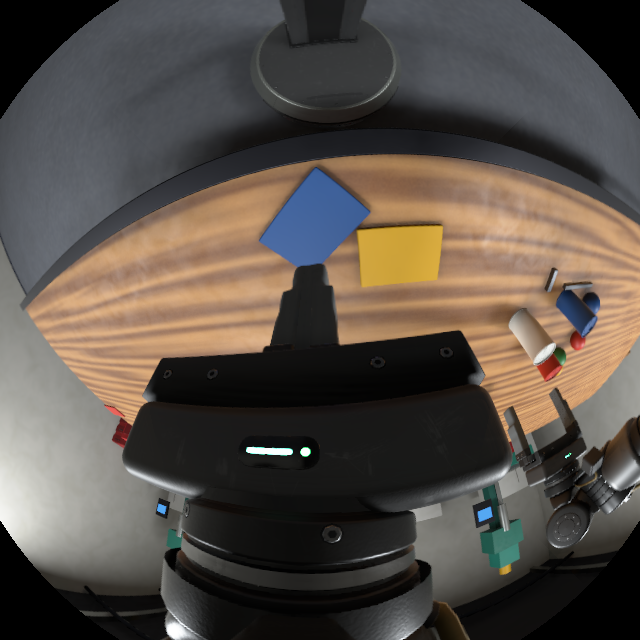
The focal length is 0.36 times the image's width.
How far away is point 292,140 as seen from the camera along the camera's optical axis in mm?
173

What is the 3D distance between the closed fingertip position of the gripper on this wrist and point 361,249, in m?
0.14

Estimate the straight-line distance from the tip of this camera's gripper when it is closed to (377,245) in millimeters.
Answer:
142

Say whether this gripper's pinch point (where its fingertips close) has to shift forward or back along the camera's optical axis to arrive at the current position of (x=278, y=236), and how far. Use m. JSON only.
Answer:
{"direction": "forward", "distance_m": 0.099}

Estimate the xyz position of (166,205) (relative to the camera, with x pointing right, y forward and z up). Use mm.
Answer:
(-187, 208, 139)

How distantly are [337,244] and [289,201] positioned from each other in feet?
0.25

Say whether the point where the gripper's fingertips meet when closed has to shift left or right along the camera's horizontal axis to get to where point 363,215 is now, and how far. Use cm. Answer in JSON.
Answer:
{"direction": "right", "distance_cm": 5.3}

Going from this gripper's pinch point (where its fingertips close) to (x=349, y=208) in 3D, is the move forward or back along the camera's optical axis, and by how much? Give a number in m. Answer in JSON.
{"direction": "forward", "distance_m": 0.078}

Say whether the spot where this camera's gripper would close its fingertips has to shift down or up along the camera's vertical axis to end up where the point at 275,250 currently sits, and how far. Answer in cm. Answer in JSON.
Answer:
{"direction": "up", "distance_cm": 5.5}

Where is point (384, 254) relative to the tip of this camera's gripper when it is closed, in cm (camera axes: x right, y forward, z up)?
(8.4, 11.3, 5.2)

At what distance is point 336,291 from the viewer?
308 mm

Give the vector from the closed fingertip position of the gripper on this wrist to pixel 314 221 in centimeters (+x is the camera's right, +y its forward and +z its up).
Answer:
(-0.1, 8.8, 8.2)

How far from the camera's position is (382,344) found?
0.07 meters

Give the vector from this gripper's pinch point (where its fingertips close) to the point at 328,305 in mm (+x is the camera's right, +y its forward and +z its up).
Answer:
(9, -44, -22)

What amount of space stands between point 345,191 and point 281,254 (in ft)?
0.35

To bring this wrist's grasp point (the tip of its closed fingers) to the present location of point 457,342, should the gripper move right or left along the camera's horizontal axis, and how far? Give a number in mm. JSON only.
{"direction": "right", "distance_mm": 47}

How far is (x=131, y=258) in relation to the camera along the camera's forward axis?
0.859 ft

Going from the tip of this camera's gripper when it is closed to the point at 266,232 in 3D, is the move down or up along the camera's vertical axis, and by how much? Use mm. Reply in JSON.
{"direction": "up", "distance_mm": 73}

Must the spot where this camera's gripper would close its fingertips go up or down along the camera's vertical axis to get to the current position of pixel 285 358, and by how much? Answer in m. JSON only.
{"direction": "down", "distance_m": 0.040}

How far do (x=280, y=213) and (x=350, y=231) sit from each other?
8.2 cm
